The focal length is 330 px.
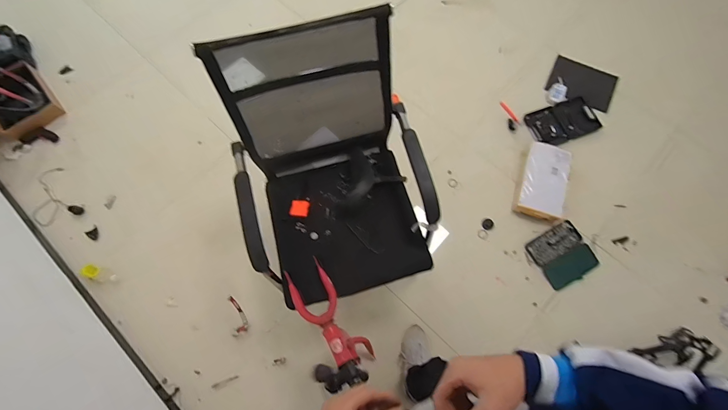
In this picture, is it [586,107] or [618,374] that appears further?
[586,107]

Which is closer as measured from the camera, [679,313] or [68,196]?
[679,313]

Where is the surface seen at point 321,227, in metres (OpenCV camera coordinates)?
(-0.139, 0.074, 1.072)

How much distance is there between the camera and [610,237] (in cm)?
152.5

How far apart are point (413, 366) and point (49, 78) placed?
7.527 feet

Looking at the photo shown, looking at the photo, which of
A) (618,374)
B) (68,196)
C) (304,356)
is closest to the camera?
(618,374)

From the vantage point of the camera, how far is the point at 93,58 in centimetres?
179.5

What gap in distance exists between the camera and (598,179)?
5.318 ft

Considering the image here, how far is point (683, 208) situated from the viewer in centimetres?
154.0

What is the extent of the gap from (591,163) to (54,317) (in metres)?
2.404

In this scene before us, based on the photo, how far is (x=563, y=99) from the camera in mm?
1680

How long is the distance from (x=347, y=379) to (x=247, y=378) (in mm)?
726

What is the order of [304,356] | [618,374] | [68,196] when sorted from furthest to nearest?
[68,196]
[304,356]
[618,374]

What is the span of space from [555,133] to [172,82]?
2008 millimetres

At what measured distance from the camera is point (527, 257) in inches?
58.22

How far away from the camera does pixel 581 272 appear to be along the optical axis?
1.447 meters

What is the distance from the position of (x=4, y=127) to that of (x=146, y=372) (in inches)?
55.56

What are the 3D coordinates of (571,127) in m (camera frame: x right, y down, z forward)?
(1.033, -0.384, 1.650)

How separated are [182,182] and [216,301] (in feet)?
1.944

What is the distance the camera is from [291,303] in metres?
1.002

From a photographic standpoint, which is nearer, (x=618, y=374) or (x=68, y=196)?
(x=618, y=374)

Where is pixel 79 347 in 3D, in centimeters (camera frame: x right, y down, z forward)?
(-103.8, 52.2, 120.9)

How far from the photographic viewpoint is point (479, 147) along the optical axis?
5.298 ft
